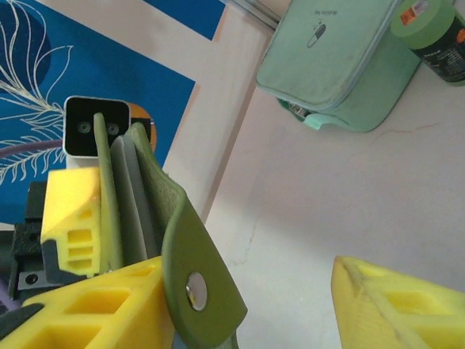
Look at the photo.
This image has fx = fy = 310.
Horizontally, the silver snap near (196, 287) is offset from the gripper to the left.
